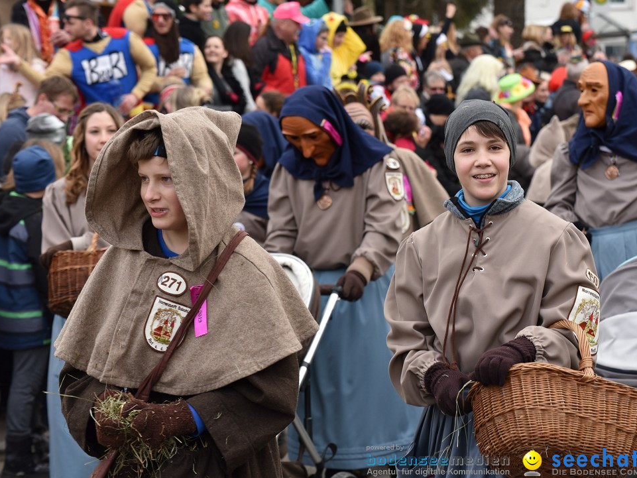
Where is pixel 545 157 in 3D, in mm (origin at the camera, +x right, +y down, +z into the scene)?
(2311, -831, 8882)

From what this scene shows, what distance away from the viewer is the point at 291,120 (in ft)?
18.0

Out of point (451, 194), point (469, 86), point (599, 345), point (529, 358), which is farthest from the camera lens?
point (469, 86)

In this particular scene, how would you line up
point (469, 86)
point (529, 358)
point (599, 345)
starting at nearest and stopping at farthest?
point (529, 358), point (599, 345), point (469, 86)

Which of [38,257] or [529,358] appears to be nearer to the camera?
[529,358]

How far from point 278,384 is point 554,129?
6502 millimetres

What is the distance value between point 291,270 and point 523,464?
234 centimetres

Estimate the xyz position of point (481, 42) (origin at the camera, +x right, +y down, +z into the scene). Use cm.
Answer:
(308, -371, 1647)

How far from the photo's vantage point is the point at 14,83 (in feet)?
29.9

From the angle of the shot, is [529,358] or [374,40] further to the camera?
[374,40]

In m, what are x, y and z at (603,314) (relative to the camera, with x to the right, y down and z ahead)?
(1.60, 0.42, 4.89)

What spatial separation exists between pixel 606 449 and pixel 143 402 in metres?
1.53

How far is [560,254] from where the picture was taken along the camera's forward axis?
10.6 feet

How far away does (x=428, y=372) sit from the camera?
3.26 meters

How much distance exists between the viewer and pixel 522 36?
2037cm

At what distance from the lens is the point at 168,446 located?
3.04 metres

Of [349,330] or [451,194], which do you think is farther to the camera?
[451,194]

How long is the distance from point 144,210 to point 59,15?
7.53 metres

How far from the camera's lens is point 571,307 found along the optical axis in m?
3.19

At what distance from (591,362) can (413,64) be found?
462 inches

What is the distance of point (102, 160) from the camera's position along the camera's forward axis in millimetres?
3282

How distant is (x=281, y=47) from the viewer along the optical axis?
11110 mm

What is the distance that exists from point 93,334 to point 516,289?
5.28ft
